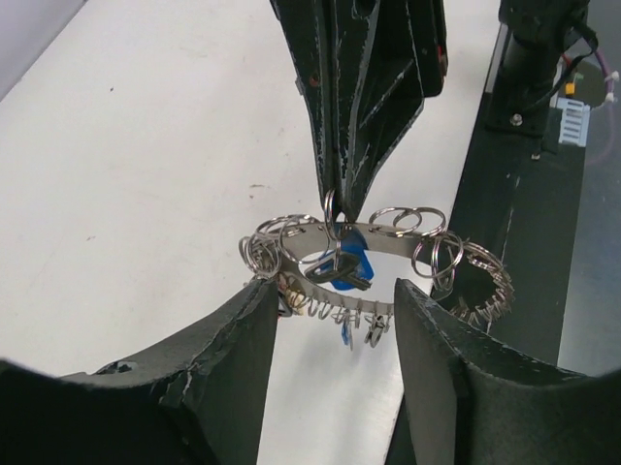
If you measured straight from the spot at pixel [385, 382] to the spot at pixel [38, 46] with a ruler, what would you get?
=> 29.8 in
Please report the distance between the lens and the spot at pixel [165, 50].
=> 25.9 in
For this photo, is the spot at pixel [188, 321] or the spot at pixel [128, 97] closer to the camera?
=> The spot at pixel [188, 321]
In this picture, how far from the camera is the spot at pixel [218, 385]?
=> 3.2 in
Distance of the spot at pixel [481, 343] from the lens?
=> 3.4 in
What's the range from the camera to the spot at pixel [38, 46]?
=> 28.2 in
